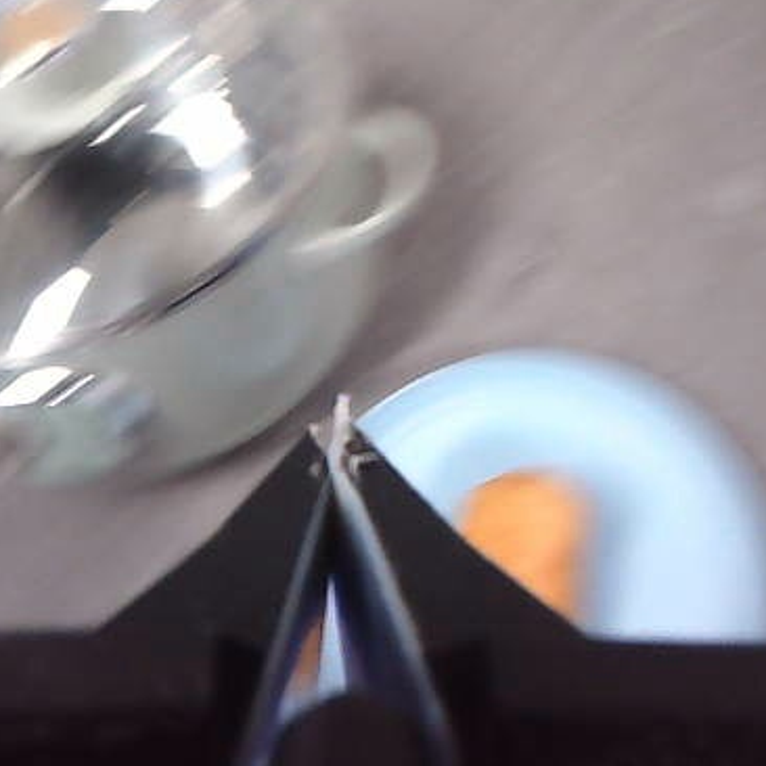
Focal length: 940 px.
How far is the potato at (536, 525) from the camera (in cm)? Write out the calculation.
Actual span ≈ 4.9 cm
Endpoints: (484, 484), (585, 565)
Apparent span = √((585 − 484)² + (565 − 484)²) = 129 px
Depth = focal length × actual span ÷ apparent span = 940 × 4.9 ÷ 129 = 35.7 cm
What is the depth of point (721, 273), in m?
0.483
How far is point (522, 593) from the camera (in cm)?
8.8
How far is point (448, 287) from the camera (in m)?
0.509
